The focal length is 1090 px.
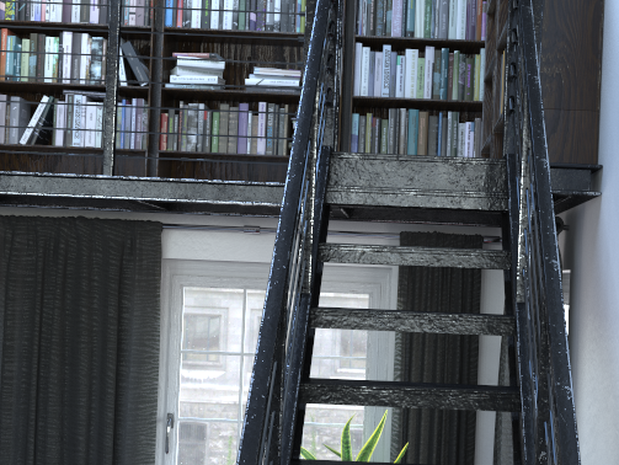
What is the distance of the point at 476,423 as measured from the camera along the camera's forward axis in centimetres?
532

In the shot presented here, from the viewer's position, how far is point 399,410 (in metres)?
5.24

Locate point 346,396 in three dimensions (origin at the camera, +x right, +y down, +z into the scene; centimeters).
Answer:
(9, 40, 263)

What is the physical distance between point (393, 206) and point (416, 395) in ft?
2.70

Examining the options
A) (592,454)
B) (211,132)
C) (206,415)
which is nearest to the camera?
(592,454)

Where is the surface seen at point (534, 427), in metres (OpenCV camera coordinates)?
(0.50, 0.43, 2.38)

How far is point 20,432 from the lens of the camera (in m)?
5.44

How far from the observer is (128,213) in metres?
5.52

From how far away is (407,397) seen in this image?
8.60 feet

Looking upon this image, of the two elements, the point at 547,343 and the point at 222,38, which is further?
the point at 222,38

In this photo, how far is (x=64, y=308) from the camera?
5.43 metres

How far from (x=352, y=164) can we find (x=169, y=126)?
2.11 metres

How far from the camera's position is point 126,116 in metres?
5.27

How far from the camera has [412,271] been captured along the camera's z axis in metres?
5.30

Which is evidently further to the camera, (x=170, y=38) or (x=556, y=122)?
(x=170, y=38)

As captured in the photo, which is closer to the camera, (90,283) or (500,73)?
(500,73)

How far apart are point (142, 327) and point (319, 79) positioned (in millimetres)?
2805

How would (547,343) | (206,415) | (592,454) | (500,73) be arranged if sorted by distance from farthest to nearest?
(206,415) → (500,73) → (592,454) → (547,343)

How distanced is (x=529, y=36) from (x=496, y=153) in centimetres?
106

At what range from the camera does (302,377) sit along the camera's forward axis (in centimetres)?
281

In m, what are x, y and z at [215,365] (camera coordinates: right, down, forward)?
(-0.47, 0.68, 5.59)

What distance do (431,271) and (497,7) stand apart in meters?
1.65

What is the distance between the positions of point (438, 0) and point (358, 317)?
8.96 feet
